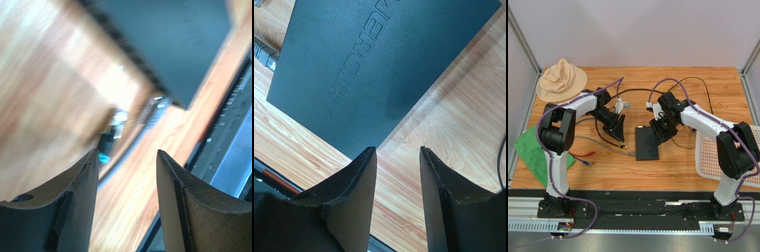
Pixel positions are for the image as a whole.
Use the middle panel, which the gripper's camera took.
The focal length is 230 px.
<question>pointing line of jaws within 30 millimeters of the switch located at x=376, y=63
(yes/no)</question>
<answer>No</answer>
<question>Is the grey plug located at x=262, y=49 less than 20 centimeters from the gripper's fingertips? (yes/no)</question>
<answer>Yes</answer>
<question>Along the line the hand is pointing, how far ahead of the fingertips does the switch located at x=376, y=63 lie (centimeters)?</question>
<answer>4.2 centimeters</answer>
